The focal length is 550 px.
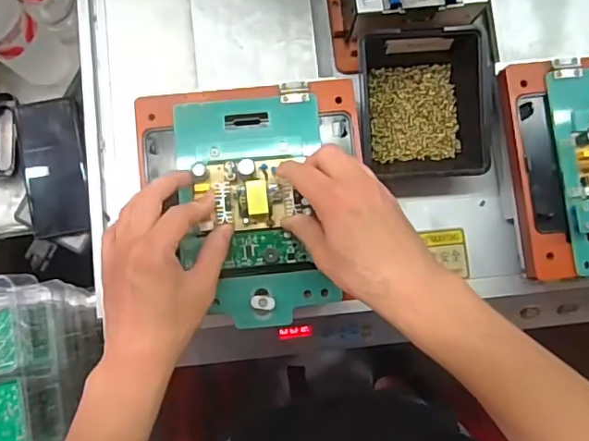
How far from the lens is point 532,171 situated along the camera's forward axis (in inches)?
20.05

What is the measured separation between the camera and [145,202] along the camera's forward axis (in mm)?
430

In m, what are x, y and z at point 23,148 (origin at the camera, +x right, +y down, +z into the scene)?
(-0.327, -0.087, 0.661)

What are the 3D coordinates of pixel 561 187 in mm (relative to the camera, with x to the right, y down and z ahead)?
(240, -30, 496)

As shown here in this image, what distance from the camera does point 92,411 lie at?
1.276ft

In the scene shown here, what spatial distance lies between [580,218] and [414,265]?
191 mm

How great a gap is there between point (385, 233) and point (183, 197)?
18.5 cm

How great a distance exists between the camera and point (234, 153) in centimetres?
48.5

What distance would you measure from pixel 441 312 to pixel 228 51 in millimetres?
328

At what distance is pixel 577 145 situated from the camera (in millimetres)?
494

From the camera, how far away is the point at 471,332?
36.8 cm

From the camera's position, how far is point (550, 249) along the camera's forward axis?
49.4cm

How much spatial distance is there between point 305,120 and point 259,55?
0.330 ft

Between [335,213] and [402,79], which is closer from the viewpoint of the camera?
[335,213]

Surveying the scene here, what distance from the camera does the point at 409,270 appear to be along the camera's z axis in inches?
15.17

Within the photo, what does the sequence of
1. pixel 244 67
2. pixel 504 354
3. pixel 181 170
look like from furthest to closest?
pixel 244 67 → pixel 181 170 → pixel 504 354

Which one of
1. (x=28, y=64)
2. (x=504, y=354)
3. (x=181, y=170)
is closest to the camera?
(x=504, y=354)

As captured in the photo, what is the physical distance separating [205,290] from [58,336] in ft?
0.804

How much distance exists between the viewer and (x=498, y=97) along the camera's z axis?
525 millimetres

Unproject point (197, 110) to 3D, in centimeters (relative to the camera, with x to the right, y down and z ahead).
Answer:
(-8.7, -9.8, 49.0)

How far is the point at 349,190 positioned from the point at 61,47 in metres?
0.467

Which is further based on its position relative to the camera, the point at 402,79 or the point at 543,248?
the point at 402,79
